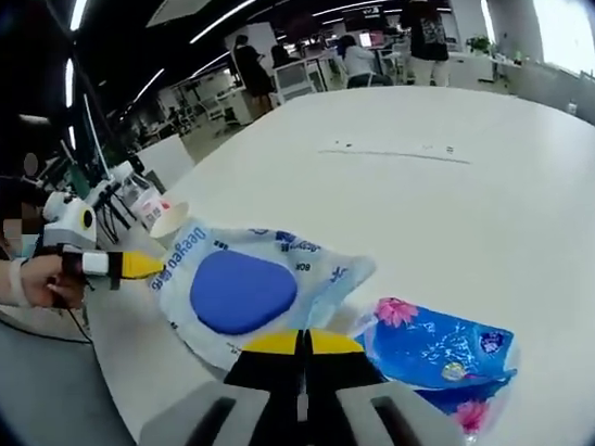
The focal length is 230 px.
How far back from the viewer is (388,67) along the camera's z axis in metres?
2.436

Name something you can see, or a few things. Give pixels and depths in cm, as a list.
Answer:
- table [464,202]: 23.8 cm
- wet-wipe pack [241,290]: 17.1 cm

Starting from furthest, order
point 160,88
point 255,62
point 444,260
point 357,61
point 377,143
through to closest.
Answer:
point 160,88 > point 255,62 > point 357,61 > point 377,143 > point 444,260

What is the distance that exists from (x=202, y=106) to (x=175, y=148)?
138.03 inches

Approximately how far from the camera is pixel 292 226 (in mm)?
309

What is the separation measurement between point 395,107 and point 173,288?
0.661 metres

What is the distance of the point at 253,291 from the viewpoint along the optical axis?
167 millimetres

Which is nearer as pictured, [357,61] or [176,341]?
[176,341]

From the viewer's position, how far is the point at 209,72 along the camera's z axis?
13.847 ft

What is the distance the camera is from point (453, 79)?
1834 millimetres

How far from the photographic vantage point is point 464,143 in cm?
33.0

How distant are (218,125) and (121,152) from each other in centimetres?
433.6

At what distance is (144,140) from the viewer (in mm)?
4347

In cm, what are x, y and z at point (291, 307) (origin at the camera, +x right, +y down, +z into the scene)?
(-0.4, 5.9, 15.3)

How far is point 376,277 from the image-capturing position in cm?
21.3

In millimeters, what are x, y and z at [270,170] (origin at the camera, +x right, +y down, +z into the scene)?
(-54, -107, 461)

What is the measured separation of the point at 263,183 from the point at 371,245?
0.844 feet

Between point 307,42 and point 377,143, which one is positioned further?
point 307,42
